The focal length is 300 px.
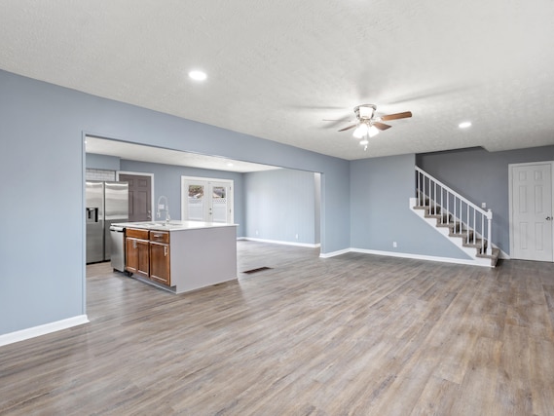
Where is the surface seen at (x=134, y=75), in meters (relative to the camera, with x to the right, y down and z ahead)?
(-1.36, -1.27, 2.88)

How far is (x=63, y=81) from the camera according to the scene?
2999 mm

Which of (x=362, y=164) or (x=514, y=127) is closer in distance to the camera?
(x=514, y=127)

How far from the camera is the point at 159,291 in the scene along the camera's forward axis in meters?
4.44

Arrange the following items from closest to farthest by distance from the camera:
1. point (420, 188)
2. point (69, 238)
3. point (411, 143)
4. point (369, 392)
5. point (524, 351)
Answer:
point (369, 392)
point (524, 351)
point (69, 238)
point (411, 143)
point (420, 188)

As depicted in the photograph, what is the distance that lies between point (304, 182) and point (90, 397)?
25.3 ft

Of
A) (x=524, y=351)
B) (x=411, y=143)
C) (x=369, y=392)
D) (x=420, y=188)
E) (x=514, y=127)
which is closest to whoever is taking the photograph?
(x=369, y=392)

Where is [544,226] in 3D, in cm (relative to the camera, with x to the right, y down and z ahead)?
(567, 39, 632)

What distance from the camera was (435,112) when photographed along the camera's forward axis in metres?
4.00

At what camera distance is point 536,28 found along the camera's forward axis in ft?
6.94

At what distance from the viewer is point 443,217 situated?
7.02 meters

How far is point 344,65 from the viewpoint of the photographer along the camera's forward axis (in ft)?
8.81

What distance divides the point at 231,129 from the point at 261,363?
3.49m

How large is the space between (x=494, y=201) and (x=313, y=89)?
5.95 meters

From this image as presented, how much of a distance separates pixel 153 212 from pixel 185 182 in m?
1.42

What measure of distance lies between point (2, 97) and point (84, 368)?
253 centimetres

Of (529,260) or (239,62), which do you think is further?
(529,260)

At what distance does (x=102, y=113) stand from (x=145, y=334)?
2.47 meters

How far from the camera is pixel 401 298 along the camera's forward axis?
401cm

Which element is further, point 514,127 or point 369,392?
point 514,127

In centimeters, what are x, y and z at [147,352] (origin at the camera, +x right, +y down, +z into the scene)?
(-112, 125, 261)

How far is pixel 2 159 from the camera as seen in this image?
2.77 metres

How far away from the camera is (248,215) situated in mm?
10779
